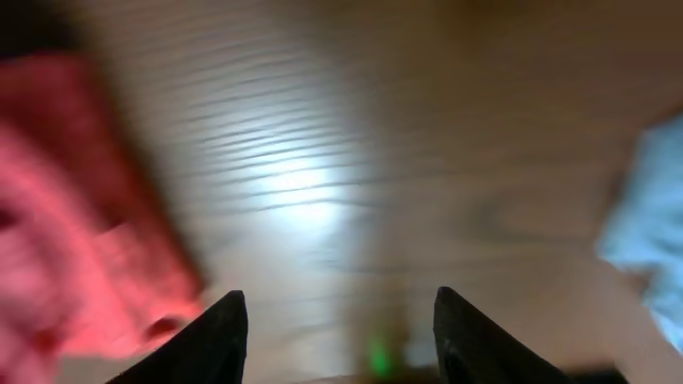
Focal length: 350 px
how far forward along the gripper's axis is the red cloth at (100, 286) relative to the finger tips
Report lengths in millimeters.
67 mm.
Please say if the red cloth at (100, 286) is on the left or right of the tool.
Left.
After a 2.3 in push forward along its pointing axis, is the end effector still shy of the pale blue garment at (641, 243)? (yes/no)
Yes.
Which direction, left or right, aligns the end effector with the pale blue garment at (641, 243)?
Right.
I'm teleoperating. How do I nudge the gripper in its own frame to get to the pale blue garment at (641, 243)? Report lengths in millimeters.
172 mm to the right / 38 mm down / 95 mm forward.
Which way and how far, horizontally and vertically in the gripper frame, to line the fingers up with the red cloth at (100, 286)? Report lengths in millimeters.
123 mm to the left / 47 mm down.
